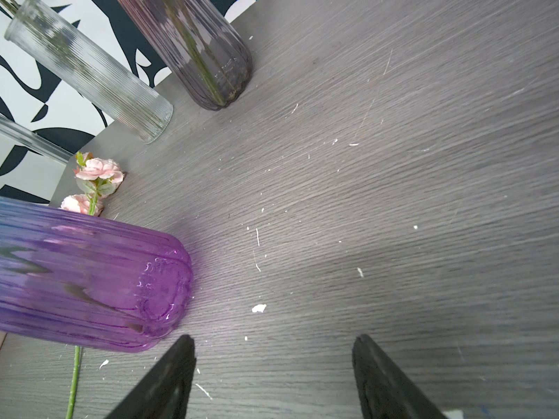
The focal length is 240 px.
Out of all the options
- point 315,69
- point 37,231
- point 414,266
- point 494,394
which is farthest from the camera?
point 315,69

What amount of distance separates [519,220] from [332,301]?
0.105 metres

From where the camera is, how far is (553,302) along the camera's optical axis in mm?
100

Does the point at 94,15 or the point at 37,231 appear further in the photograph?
the point at 94,15

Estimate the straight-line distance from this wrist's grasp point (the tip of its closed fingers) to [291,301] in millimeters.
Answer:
72

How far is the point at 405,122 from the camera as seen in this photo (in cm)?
17.0

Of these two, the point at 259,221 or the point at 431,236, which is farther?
the point at 259,221

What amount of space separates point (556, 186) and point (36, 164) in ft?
3.522

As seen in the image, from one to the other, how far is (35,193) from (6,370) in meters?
0.524

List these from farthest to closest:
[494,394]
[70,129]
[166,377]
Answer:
[70,129], [494,394], [166,377]

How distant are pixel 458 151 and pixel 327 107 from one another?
0.371 feet

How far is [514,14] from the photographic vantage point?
6.17 inches

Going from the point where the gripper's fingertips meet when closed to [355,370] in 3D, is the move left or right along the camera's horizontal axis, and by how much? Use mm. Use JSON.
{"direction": "right", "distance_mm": 30}

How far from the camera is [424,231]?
0.137 metres

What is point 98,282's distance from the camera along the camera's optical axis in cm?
17.6

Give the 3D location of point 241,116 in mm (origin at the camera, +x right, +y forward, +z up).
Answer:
(-47, 291, 107)

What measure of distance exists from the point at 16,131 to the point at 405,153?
1.001 m

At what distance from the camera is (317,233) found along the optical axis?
17.4 cm

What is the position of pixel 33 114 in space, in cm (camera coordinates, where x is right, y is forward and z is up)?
(-67.7, 64.7, 24.6)

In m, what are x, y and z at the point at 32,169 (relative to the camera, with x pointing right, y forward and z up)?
(-0.748, 0.710, 0.113)

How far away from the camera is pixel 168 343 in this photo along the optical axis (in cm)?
21.5

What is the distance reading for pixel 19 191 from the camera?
2.255ft

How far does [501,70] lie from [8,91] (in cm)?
95.4

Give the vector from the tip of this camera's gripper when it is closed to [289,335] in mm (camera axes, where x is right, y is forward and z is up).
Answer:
(7, 62, -28)

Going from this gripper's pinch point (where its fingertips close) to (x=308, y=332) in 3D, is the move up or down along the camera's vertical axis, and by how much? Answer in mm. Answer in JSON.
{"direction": "down", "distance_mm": 23}

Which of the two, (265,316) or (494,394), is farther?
(265,316)

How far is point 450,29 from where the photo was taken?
17.8 cm
